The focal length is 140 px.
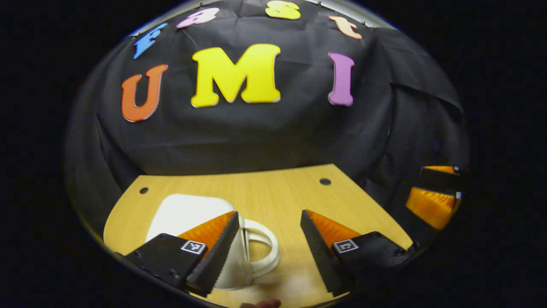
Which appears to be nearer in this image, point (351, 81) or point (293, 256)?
point (293, 256)

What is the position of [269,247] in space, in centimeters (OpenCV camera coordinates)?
(-0.9, 26.8, 27.2)

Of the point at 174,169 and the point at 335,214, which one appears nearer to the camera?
the point at 335,214

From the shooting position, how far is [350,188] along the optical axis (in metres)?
0.485

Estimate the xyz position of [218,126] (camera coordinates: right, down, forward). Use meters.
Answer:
(-0.191, -0.115, 0.437)

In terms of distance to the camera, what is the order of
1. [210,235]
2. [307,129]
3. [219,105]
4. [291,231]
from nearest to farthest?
[210,235], [291,231], [219,105], [307,129]

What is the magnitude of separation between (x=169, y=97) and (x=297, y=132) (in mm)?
523

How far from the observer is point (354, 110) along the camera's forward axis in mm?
516

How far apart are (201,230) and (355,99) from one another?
0.702 m

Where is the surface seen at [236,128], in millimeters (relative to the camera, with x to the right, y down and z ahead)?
(-129, -109, 454)

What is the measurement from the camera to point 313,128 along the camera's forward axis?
52.1 centimetres

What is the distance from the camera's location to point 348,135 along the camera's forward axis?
57.0 centimetres

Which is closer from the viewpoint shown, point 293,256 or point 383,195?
point 293,256

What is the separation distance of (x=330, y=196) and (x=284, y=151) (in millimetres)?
271

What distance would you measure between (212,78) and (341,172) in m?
0.710

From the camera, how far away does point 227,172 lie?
1.758ft

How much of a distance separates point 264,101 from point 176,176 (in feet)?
1.767

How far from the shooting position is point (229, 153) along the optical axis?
49.5 centimetres

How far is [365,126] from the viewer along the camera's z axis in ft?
1.861

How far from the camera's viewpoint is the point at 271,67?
14.83 inches

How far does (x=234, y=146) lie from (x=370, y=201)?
0.585m

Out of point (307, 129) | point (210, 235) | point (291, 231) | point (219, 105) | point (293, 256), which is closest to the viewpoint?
point (210, 235)

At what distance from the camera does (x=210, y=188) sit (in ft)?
1.580
